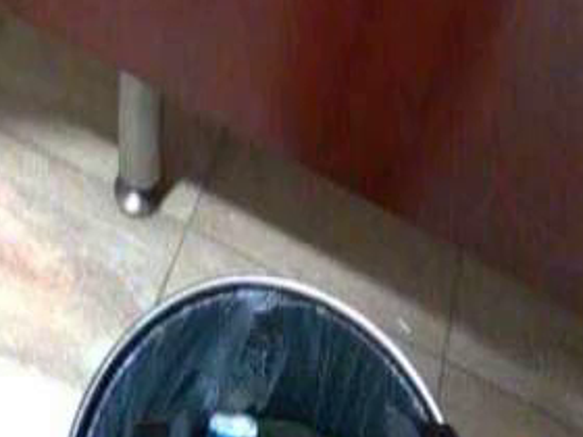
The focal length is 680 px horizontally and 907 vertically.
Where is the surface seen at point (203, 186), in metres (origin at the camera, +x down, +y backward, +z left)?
(-0.029, -0.805, 0.107)

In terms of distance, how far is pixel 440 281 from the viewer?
2.677 ft

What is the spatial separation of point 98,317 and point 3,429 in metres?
0.126

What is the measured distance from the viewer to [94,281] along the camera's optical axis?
2.345 feet

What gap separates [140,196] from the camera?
2.489 feet

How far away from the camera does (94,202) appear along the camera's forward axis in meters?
0.761

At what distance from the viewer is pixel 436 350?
770 millimetres

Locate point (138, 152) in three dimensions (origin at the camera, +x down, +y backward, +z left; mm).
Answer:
(-53, -727, 167)

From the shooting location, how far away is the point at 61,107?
32.06 inches

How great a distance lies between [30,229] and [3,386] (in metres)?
0.142

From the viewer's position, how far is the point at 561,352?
804 mm

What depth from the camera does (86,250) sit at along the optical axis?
0.729 metres

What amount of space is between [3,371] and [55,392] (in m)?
0.054

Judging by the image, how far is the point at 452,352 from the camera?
77.3 centimetres

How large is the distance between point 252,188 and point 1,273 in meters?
0.296

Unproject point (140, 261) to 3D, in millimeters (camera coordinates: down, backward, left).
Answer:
(35, -739, 167)
